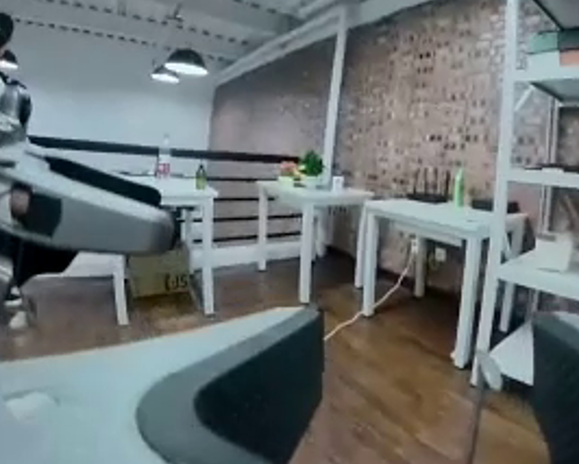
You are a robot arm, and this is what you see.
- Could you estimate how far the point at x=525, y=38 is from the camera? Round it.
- 135cm
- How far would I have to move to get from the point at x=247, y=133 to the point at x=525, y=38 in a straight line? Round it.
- 449cm
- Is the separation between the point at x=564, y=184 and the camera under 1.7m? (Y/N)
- Y
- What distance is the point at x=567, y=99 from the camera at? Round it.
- 116cm
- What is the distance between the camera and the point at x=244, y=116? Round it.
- 541cm
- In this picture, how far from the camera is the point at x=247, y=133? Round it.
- 532cm
